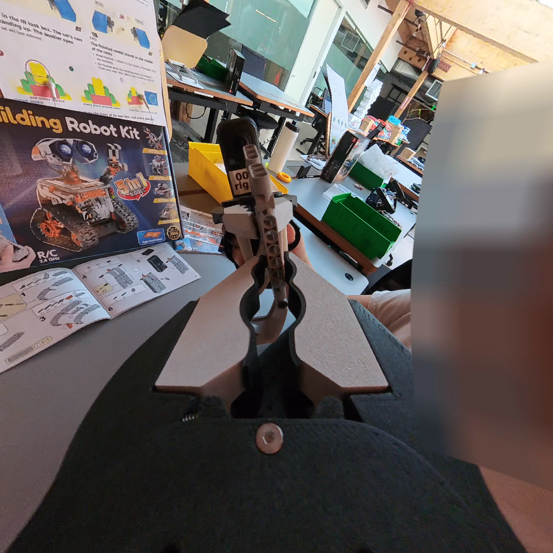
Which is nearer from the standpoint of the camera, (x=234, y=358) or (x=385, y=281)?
(x=234, y=358)

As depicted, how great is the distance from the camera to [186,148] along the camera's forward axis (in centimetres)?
247.1

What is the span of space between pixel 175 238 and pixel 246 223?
394 millimetres

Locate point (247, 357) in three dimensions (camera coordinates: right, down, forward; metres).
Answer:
(-0.009, 0.025, 0.072)

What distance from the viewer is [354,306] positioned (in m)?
0.092

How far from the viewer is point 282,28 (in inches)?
180.79

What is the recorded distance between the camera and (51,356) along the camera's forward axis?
1.038 feet

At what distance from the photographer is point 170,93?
1.650m

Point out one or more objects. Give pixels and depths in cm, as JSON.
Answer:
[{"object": "gray table", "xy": [89, 386], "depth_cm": 31.2}]

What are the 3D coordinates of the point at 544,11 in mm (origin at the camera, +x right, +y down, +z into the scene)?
(4432, -4379, 3832)

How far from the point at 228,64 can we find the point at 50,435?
112.29 inches

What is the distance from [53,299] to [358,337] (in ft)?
1.483

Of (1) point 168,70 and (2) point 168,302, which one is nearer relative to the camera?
(2) point 168,302

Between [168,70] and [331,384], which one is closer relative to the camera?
[331,384]

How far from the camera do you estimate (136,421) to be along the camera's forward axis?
0.057m

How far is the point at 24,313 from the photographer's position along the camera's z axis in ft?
1.073

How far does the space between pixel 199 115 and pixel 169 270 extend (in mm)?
3370

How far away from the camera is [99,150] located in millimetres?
383
